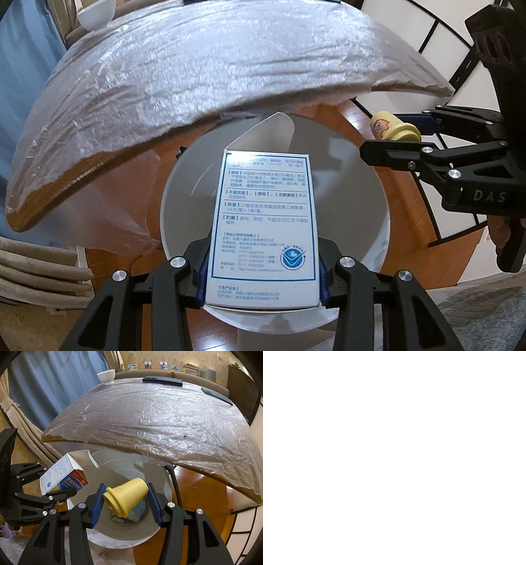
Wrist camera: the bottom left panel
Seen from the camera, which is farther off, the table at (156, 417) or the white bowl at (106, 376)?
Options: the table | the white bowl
the white bowl
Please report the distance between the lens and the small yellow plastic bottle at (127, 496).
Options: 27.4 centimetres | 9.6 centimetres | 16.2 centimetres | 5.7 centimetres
9.6 centimetres
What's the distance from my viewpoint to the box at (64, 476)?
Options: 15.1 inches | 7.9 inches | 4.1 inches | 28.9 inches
4.1 inches
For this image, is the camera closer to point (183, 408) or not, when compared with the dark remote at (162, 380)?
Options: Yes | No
Yes
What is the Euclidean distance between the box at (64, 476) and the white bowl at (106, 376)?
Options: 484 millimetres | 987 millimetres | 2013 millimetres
484 millimetres
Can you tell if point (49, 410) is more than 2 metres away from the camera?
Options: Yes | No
No
